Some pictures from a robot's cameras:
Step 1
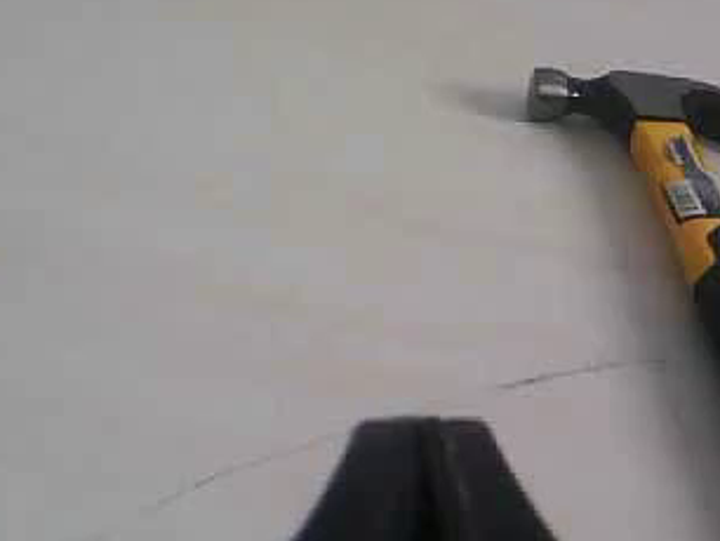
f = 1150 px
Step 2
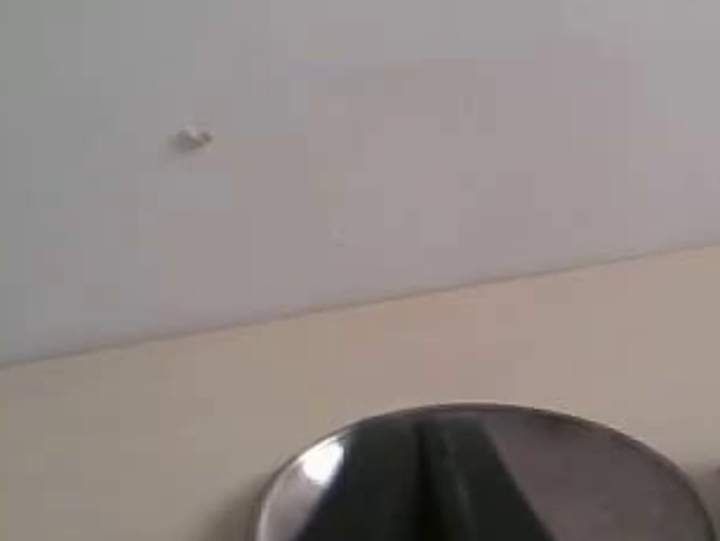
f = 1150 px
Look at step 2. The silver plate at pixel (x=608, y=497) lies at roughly 0.54 m from the camera.
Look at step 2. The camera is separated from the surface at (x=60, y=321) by 0.70 m.
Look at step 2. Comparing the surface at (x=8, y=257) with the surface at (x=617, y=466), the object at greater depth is the surface at (x=8, y=257).
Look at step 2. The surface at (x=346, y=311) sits 0.75 m from the camera.
